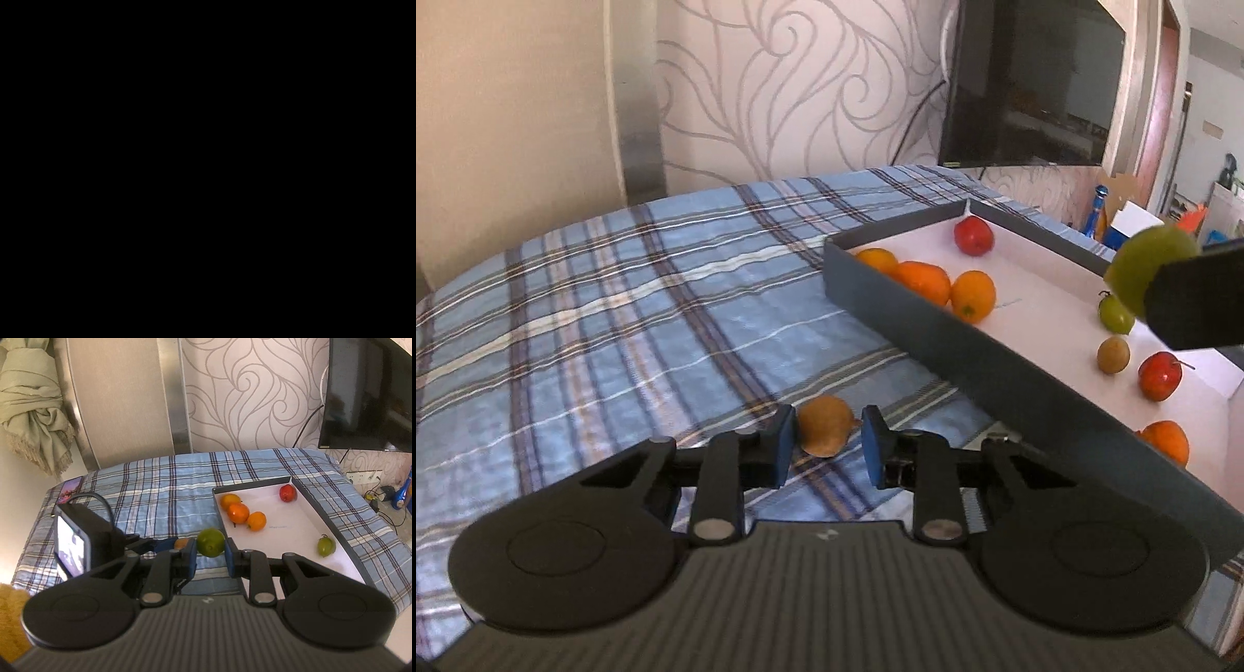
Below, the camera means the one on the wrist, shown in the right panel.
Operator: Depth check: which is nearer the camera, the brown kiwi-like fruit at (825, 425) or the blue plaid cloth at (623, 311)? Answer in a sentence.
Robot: Out of the brown kiwi-like fruit at (825, 425) and the blue plaid cloth at (623, 311), closest to the camera is the brown kiwi-like fruit.
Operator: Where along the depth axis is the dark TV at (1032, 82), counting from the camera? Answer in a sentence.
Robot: The distance between the lens and the dark TV at (1032, 82) is 61.5 centimetres.
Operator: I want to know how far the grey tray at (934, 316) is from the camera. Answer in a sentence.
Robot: The grey tray at (934, 316) sits 18.5 centimetres from the camera.
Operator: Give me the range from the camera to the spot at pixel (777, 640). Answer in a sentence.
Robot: The spot at pixel (777, 640) lies at roughly 3.7 centimetres from the camera.
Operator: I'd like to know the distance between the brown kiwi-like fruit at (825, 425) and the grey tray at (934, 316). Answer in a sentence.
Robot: Between the brown kiwi-like fruit at (825, 425) and the grey tray at (934, 316), the distance is 8.2 centimetres.
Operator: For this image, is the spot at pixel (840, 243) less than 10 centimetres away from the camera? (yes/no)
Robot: no
